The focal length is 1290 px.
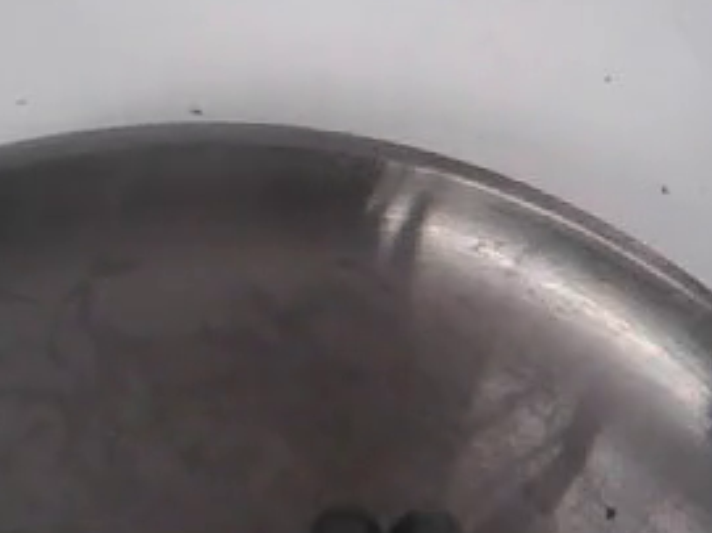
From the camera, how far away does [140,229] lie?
194mm

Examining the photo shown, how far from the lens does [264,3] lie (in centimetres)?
22.7

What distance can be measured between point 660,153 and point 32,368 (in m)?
0.132

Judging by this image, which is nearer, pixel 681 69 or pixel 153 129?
pixel 153 129

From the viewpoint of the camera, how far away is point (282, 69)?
0.736ft

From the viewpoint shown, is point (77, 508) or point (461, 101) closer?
point (77, 508)

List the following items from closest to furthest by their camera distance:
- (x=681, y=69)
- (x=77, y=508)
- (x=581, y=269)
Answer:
(x=77, y=508) < (x=581, y=269) < (x=681, y=69)

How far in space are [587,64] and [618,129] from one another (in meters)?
0.015

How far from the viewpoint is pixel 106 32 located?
0.697 feet

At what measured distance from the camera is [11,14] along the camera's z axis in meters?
0.206

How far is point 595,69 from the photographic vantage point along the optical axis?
255 mm

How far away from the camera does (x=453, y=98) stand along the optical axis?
0.780ft

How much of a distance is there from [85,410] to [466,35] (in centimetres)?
10.5

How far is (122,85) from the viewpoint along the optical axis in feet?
0.691

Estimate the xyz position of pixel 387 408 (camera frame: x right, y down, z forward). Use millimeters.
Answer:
(5, 23, 207)

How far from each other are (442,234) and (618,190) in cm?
5.1

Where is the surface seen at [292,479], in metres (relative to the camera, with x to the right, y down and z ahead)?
(-0.010, 0.032, 0.197)

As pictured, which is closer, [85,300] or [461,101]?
[85,300]

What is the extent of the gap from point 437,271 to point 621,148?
5.9 centimetres

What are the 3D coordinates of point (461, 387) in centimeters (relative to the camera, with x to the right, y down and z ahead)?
(1.7, 2.0, 21.3)

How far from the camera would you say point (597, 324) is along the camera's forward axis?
218 mm

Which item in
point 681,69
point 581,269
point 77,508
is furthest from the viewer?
point 681,69

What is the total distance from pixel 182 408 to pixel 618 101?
11.3cm
